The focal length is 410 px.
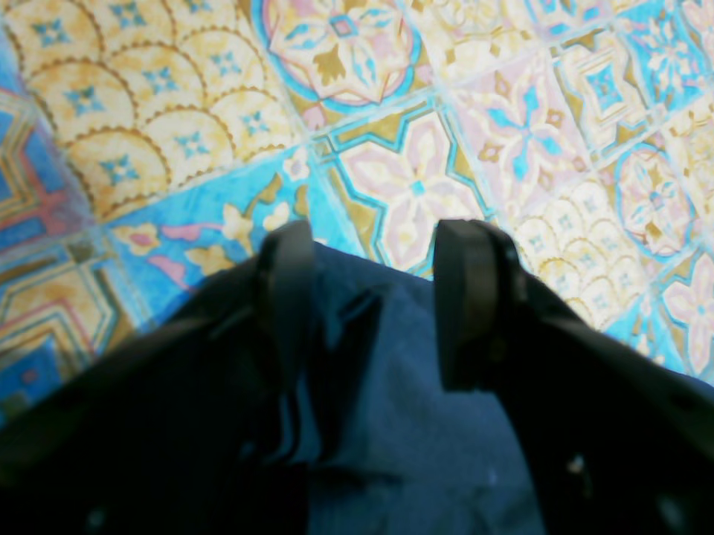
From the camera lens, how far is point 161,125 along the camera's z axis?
6.67 inches

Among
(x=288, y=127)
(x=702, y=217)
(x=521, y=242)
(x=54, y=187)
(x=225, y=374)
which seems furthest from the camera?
(x=702, y=217)

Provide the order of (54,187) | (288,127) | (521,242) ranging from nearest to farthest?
(54,187), (288,127), (521,242)

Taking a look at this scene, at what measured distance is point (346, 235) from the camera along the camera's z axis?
19.0 cm

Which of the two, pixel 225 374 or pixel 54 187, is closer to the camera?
pixel 225 374

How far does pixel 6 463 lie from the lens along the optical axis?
0.048 m

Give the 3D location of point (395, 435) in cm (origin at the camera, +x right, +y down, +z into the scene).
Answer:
(1.6, 6.7, 15.9)

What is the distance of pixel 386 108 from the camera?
207mm

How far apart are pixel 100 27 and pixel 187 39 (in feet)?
0.103

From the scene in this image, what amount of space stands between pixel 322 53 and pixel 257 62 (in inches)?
1.28

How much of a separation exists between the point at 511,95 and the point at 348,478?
0.225 m

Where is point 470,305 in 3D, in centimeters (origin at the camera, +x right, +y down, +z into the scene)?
(2.4, 0.8, 8.5)

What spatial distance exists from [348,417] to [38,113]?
0.161 metres

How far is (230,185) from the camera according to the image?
0.576 ft

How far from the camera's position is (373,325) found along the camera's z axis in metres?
0.165

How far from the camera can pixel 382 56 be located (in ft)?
0.690

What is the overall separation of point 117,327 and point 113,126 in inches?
3.04

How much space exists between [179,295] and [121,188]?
46 mm

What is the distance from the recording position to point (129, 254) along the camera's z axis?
0.159 m

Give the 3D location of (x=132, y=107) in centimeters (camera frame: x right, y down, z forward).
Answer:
(-8.8, -6.3, 16.7)

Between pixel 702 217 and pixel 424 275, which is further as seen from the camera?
pixel 702 217

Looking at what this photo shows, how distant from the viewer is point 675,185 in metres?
0.286

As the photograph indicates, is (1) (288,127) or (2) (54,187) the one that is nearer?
(2) (54,187)
